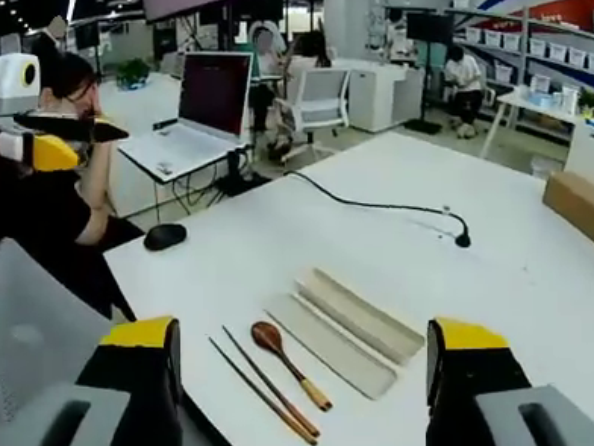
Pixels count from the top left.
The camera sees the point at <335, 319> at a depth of 0.500m.
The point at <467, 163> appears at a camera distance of 1.038m.
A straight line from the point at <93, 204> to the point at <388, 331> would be 0.802m long.
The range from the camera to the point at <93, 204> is 0.770m.
